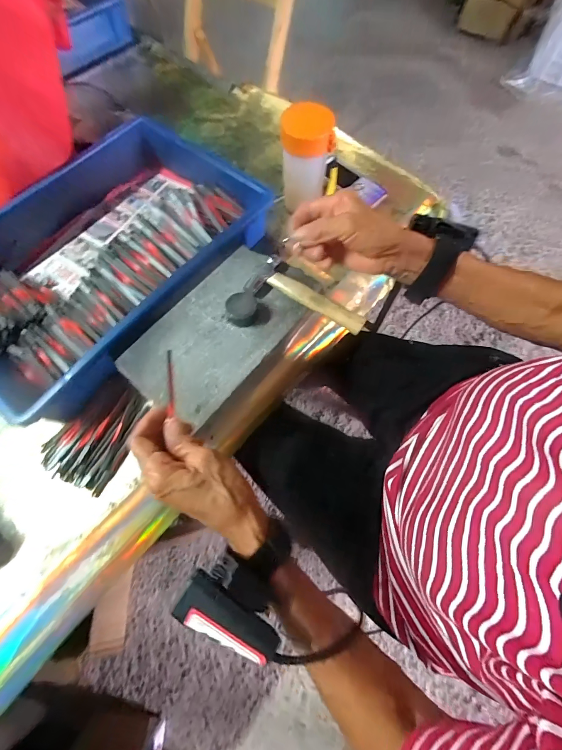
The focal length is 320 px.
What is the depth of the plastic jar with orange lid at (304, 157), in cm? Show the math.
Opposite edges: (293, 103), (293, 212)
Actual size ≈ 15.7 cm
Size in the image = 212 - 103 = 109 px
Distance = focal length * actual size / size in the image = 320 * 15.7 / 109 = 46.1 cm
